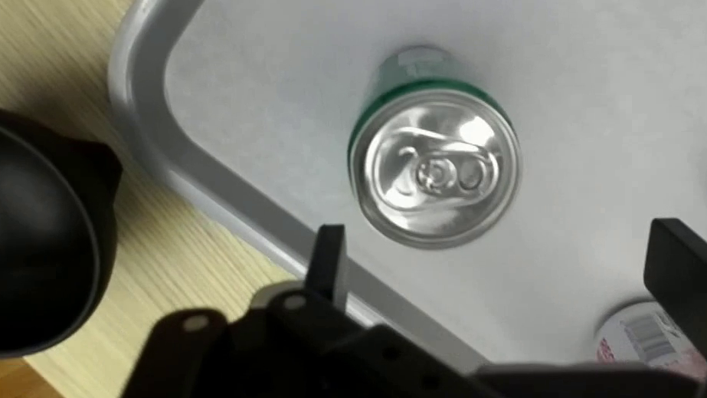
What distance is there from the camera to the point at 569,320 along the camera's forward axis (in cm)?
30.6

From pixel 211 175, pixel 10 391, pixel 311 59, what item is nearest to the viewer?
pixel 311 59

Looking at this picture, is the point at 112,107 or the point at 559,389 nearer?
the point at 559,389

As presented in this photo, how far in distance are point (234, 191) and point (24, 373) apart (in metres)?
1.283

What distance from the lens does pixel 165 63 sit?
0.900 ft

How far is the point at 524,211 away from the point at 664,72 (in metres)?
0.093

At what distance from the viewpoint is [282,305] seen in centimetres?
11.3

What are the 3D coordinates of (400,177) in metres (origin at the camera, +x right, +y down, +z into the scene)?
(0.015, -0.007, 0.174)

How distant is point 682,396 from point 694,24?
218 mm

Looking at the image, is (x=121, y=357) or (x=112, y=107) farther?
(x=121, y=357)

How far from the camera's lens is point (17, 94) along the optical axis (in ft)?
0.959

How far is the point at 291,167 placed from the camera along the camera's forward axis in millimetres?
289

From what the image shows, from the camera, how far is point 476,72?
0.261m

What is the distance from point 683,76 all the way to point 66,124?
30.5cm

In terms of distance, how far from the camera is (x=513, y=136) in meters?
0.168

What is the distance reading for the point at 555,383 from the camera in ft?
0.292

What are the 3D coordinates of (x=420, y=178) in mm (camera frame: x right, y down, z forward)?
(21, -7, 174)

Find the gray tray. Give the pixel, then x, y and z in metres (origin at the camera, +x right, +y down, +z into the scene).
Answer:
(586,64), at (0.109, -0.063, 0.254)
